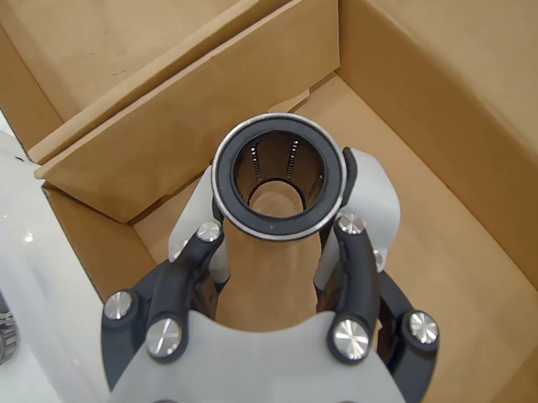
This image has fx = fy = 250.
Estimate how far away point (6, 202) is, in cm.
18.6
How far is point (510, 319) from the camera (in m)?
0.15
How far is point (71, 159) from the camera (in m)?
0.12
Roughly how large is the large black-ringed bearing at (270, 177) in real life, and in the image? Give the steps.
Actual size ~ 5.0 cm
Edge pixels: (211, 177), (346, 177)
Apparent size = 346 - 211 = 135 px
